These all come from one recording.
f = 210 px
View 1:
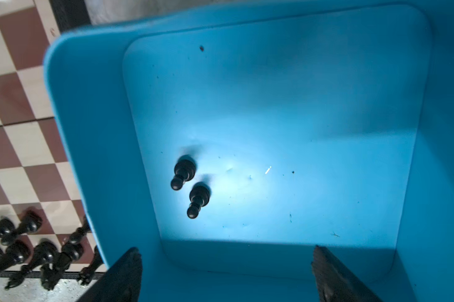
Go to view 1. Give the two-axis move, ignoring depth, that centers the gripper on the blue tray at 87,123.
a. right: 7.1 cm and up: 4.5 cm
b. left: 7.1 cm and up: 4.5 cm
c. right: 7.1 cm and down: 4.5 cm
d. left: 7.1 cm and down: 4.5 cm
b
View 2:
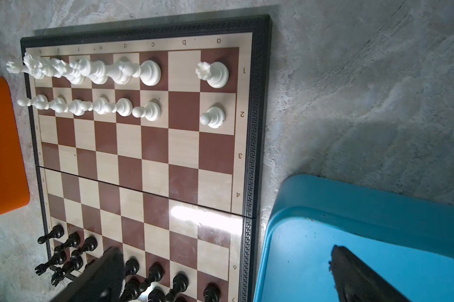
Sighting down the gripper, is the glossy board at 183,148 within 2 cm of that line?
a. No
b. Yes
a
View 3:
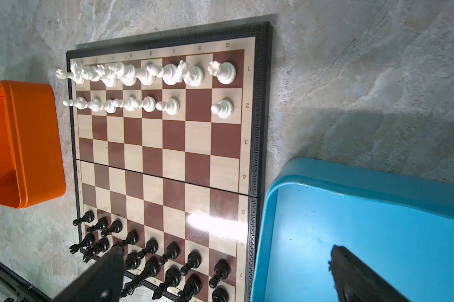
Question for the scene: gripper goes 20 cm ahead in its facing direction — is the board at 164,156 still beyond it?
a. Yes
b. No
b
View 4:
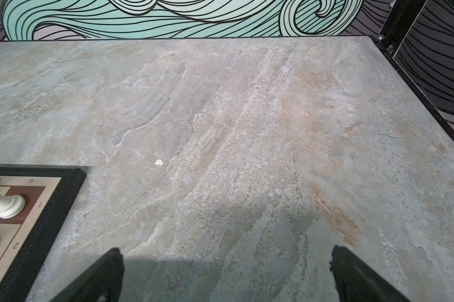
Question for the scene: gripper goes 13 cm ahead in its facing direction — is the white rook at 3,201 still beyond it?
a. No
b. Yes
a
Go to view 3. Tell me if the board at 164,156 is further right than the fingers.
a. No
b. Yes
a
